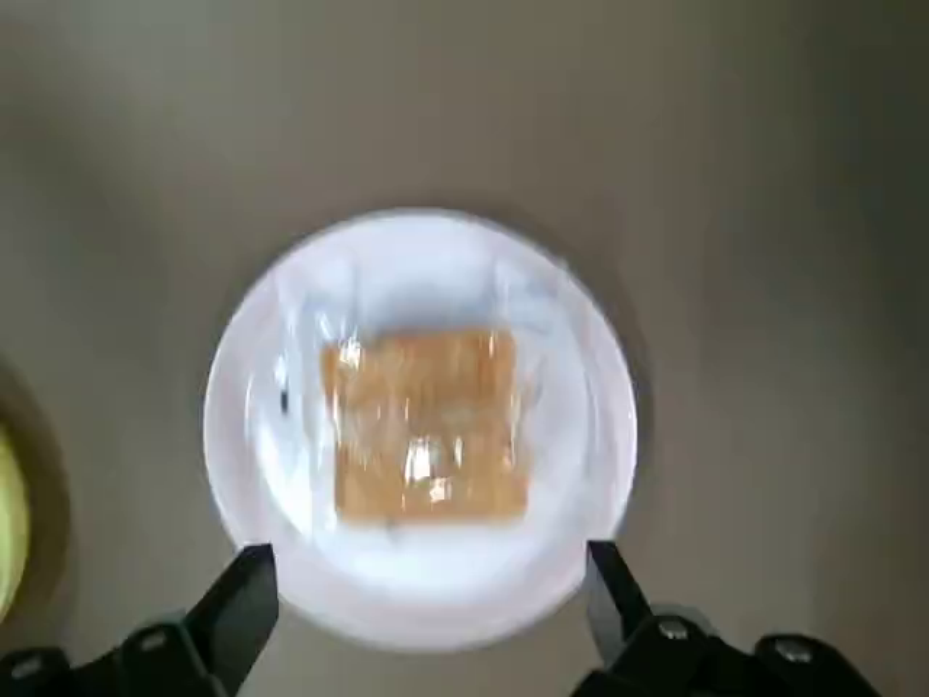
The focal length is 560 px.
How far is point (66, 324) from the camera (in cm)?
26.4
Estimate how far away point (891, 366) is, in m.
0.240
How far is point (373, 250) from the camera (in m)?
0.242
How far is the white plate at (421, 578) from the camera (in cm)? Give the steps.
Actual size ≈ 18.9 cm
Opposite edges: (299, 608), (541, 250)
Apparent size = sqrt((541 - 299)^2 + (608 - 250)^2) = 432 px
Distance from the camera = focal length * actual size / apparent size = 560 * 18.9 / 432 = 24.5 cm
